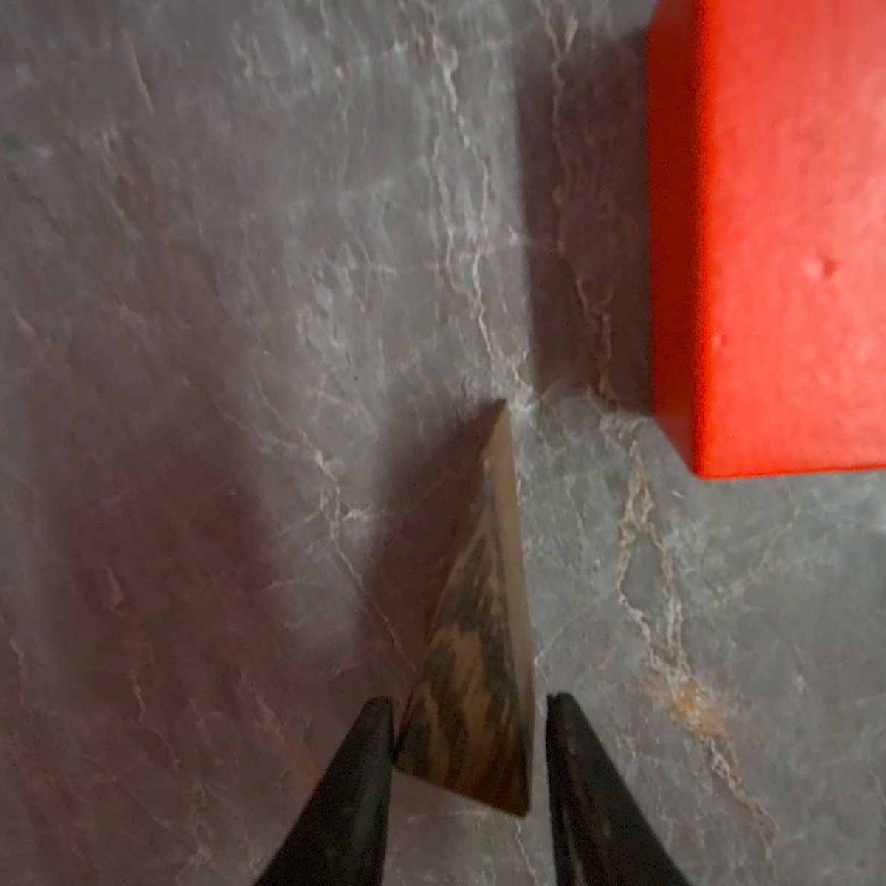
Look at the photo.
Query: what is distance of the brown wood-grain triangular wedge seen at (x=467, y=724) to the camera
In centimetres, please. Just the number.
Result: 8.1
